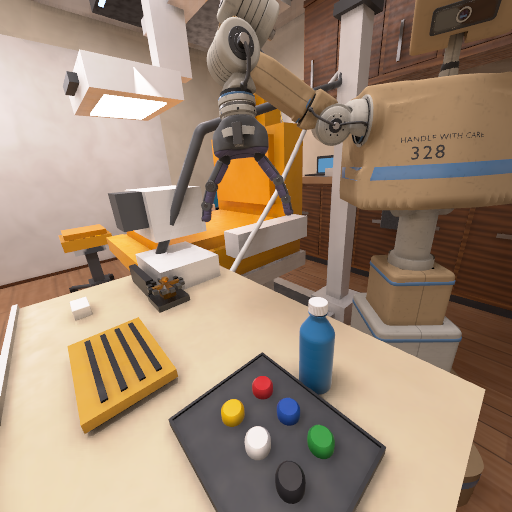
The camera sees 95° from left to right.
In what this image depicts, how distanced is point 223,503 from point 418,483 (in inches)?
8.77

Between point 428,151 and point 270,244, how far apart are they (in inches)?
28.94

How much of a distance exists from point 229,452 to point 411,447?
0.773 ft

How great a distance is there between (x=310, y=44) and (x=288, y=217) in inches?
94.20

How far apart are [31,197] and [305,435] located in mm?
3771

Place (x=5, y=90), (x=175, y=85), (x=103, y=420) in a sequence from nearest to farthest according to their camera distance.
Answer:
(x=103, y=420)
(x=175, y=85)
(x=5, y=90)

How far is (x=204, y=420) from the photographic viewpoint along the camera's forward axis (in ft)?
1.114

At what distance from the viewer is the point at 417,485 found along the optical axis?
0.873 feet

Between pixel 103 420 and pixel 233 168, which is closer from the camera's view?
pixel 103 420

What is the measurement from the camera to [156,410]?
36.9cm

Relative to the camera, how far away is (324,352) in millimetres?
345

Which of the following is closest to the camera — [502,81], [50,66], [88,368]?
[88,368]

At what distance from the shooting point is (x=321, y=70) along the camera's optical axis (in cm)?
248.3

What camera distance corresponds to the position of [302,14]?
2.911 meters

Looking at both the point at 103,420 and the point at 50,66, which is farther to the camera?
the point at 50,66

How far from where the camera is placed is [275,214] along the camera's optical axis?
1520 mm

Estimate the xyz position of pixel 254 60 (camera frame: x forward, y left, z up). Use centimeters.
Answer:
(34.3, 0.2, 28.8)

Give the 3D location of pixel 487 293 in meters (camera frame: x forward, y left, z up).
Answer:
(1.772, -1.761, -0.285)

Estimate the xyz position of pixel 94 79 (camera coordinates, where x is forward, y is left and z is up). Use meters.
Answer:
(1.011, 0.701, 0.766)

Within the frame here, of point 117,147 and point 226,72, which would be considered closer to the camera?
point 226,72

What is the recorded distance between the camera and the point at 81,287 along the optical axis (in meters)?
2.529

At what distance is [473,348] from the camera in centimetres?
150.9

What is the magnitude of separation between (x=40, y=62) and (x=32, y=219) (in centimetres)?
173.5
